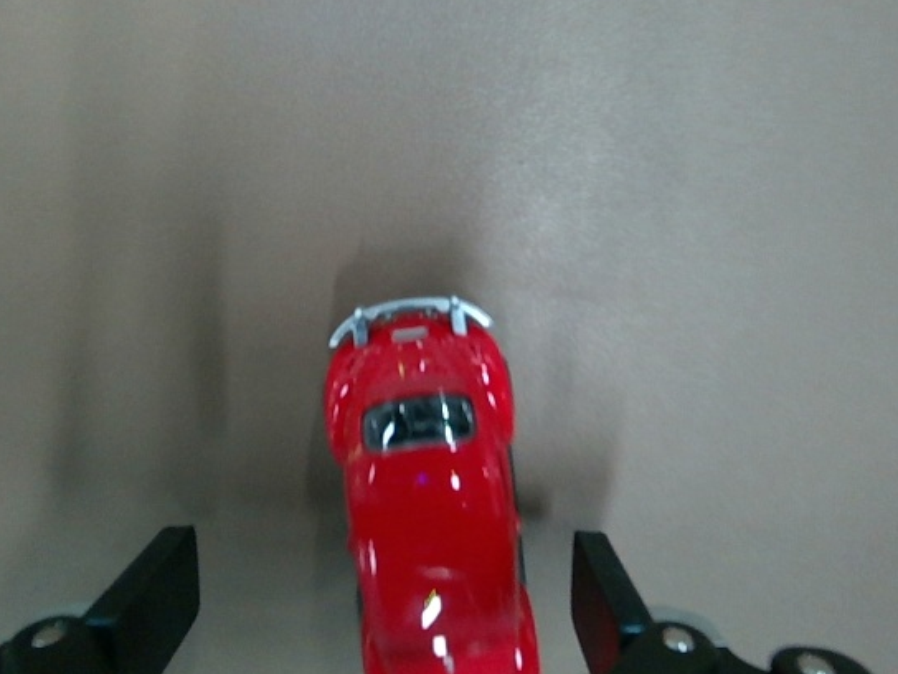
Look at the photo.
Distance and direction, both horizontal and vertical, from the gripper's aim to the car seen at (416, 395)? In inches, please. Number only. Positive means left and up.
[-0.3, +1.9]
